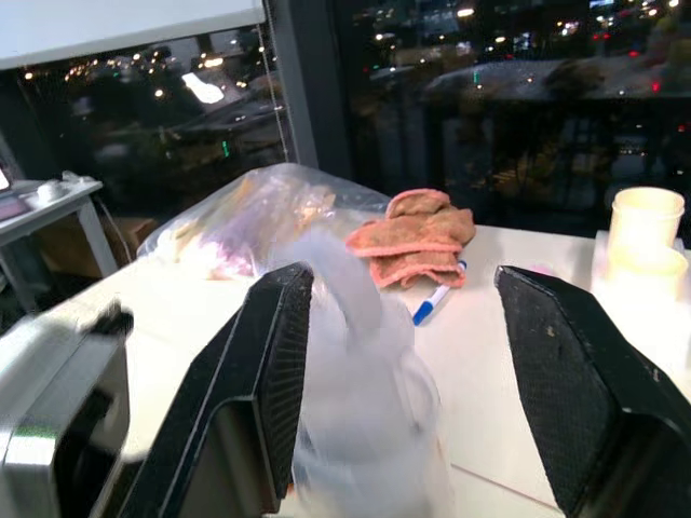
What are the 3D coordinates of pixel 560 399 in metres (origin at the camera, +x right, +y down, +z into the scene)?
(0.037, 0.024, 0.071)

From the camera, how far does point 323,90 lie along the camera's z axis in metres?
1.023

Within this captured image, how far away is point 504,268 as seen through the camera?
0.102 m

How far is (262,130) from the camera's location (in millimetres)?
1123

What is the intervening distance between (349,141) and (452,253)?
65.2cm

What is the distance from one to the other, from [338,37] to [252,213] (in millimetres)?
514

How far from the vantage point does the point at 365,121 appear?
1.031 m

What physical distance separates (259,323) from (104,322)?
0.087 metres

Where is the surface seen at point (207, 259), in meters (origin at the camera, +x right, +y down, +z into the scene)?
(-0.190, 0.004, 0.605)

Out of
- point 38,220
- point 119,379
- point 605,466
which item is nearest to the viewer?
point 605,466

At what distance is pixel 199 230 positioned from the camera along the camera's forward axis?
630 mm

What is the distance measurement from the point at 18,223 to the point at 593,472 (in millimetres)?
1277

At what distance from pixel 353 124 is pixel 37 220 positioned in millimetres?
832

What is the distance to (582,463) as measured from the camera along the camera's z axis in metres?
0.064

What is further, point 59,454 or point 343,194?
point 343,194

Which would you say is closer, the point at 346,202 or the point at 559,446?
the point at 559,446

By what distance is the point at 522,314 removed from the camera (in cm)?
8.9

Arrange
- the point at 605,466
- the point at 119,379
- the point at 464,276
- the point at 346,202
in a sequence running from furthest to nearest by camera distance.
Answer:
the point at 346,202, the point at 464,276, the point at 119,379, the point at 605,466

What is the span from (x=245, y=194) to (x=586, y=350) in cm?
68.7

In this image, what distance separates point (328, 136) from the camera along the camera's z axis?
1.089 meters

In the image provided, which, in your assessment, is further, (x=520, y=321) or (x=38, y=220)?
(x=38, y=220)

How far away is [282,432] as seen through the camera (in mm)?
71

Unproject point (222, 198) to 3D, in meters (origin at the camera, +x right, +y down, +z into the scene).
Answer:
(-0.193, -0.096, 0.691)
